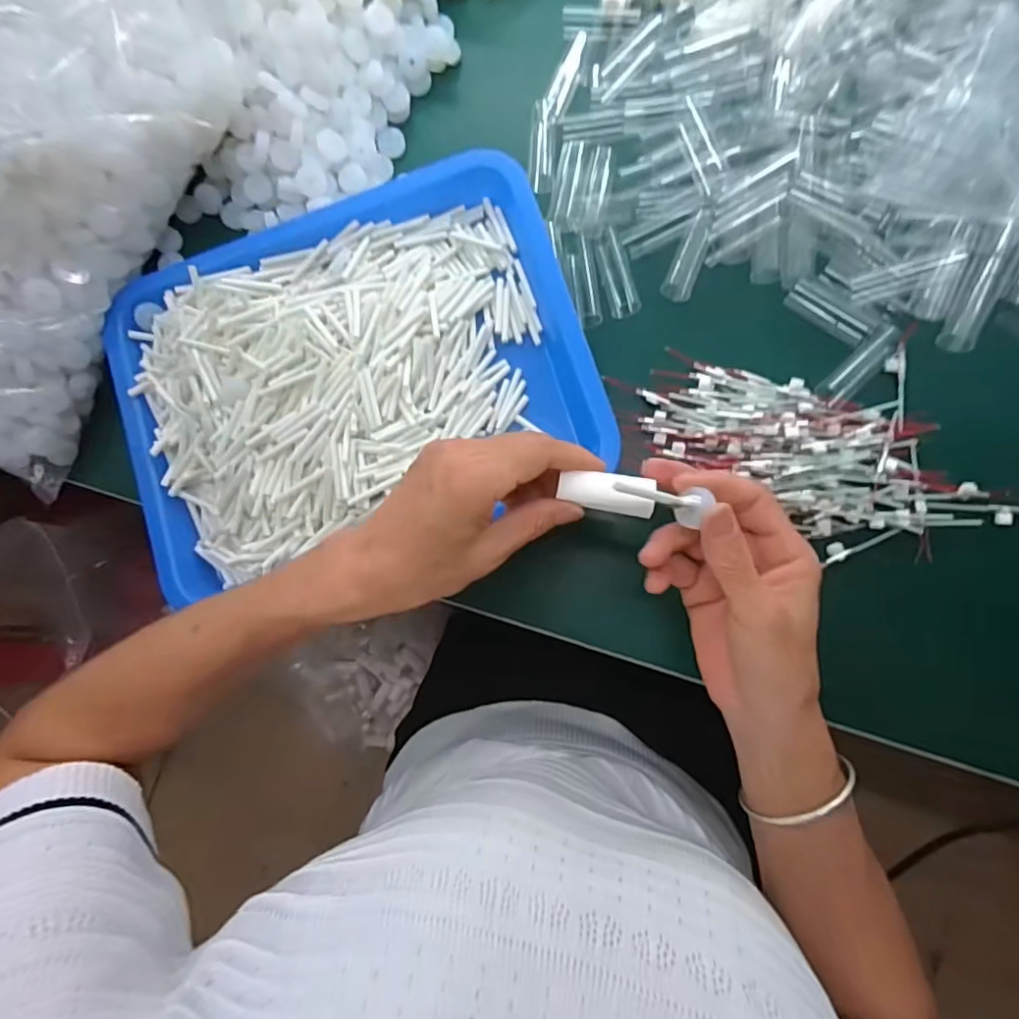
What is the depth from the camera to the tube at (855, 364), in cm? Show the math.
Edges: (827, 400), (900, 327)
Physical size across the view ≈ 6.8 cm
Size in pixels = √((900 - 827)² + (400 - 327)²) = 103 px
Focal length ≈ 550 px
Depth = focal length · physical size / size in pixels = 550 · 6.8 / 103 = 36.3 cm
